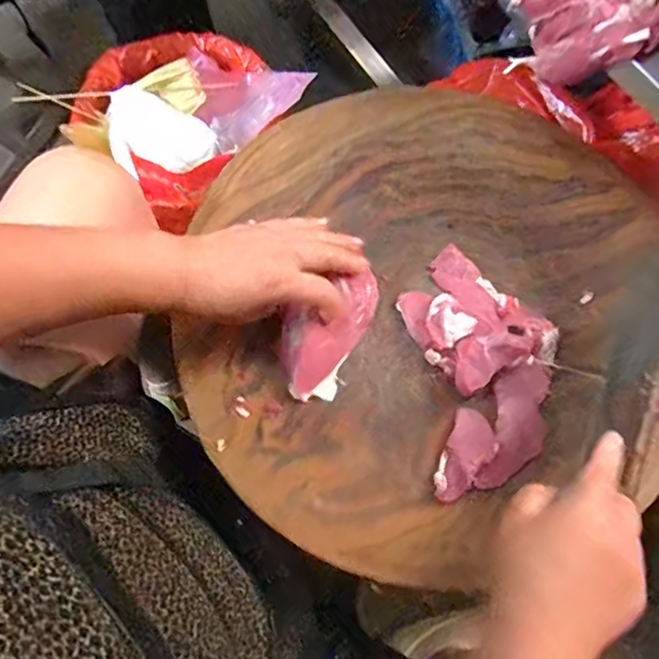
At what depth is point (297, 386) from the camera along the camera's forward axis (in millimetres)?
471

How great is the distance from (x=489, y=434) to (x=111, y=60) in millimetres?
659

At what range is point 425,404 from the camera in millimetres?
486

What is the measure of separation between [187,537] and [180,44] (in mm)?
643

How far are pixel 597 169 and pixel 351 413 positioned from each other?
331mm

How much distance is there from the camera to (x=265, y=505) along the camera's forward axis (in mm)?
455

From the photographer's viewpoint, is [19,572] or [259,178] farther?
[259,178]

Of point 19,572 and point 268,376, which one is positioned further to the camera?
point 268,376

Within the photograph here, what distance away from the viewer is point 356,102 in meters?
0.576

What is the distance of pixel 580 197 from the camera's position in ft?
1.769

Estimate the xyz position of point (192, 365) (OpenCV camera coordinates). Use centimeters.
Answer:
(-11.6, 3.1, 48.6)

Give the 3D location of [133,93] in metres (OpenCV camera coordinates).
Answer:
(-0.246, -0.298, 0.721)

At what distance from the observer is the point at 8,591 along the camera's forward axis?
0.762 feet

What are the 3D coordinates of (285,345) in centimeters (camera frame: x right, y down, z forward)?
(-3.7, 1.3, 47.4)

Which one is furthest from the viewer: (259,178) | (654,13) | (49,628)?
(259,178)

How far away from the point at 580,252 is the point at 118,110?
0.579 metres

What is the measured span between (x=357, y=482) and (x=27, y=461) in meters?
0.245

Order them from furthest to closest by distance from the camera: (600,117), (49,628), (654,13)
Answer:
1. (600,117)
2. (654,13)
3. (49,628)

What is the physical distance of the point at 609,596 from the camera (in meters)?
0.328

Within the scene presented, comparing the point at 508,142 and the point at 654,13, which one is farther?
the point at 508,142

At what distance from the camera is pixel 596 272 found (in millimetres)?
522

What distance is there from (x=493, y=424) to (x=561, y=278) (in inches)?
6.25

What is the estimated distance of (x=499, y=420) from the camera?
0.463 m
